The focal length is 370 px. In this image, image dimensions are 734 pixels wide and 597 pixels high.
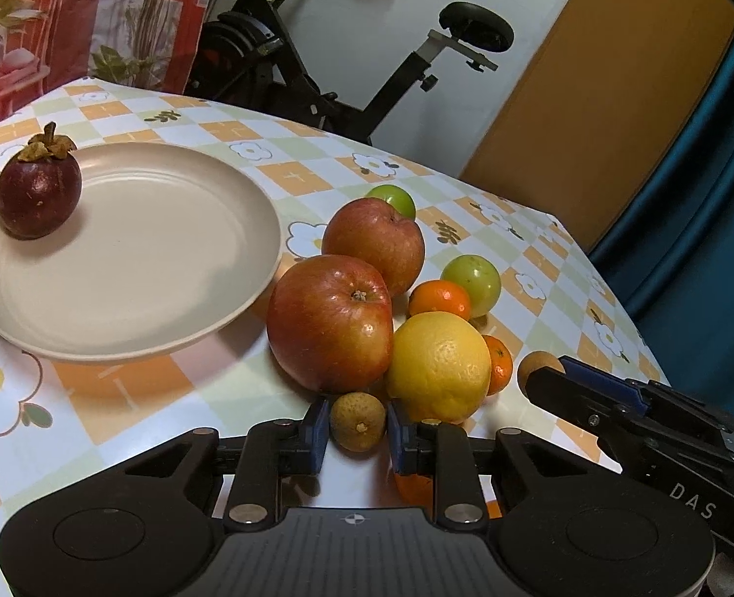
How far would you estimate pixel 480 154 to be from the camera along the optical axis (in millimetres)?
648

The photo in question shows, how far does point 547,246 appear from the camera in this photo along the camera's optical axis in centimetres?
50.1

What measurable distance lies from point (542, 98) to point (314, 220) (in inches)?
21.32

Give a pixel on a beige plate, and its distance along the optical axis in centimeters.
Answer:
[157,262], 18.5 centimeters

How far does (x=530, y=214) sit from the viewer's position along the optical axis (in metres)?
0.587

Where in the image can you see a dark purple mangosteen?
(38, 194)

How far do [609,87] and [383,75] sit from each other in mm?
838

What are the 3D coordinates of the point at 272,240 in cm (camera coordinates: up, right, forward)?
(3.4, -5.5, 21.0)

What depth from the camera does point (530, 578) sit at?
40mm

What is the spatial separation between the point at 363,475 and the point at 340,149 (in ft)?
1.240

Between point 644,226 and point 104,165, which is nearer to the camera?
point 104,165

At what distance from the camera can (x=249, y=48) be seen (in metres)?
0.881

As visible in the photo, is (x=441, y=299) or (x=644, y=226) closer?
(x=441, y=299)

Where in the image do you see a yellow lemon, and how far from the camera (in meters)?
(439,365), 0.160 meters

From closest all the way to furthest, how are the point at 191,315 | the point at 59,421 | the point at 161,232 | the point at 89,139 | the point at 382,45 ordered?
1. the point at 59,421
2. the point at 191,315
3. the point at 161,232
4. the point at 89,139
5. the point at 382,45

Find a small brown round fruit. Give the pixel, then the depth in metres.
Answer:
(358, 421), 0.141 metres

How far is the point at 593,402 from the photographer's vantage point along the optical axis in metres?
0.132

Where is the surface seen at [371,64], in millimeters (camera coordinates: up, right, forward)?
(826, 22, 1105)

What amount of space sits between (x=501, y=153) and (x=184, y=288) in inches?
25.06

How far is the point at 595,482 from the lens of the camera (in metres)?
0.060

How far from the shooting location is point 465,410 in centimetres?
16.3
